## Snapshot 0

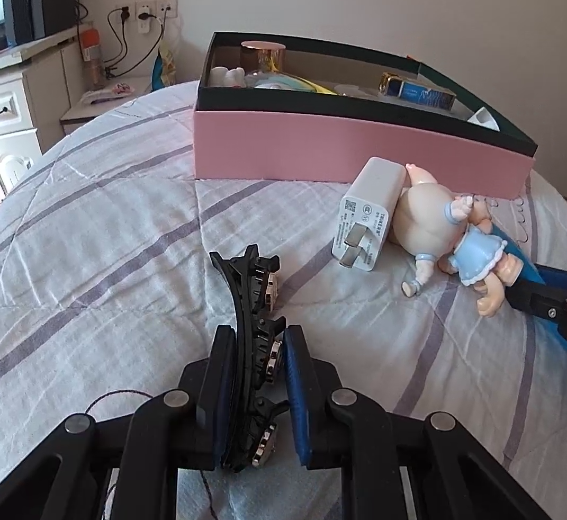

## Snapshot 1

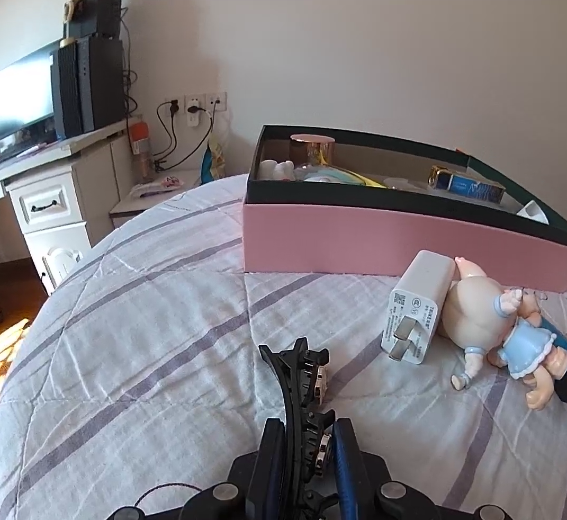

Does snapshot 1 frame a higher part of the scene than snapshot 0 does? yes
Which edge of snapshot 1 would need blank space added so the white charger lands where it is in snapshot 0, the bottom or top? bottom
